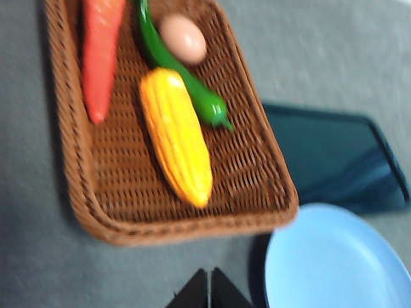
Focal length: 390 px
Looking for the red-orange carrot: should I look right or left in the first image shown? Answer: left
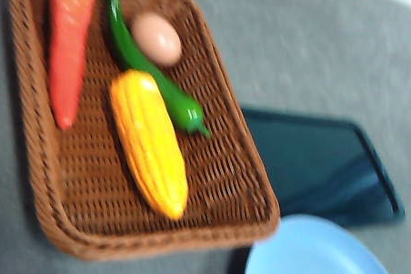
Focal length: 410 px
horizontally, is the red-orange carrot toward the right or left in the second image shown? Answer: left
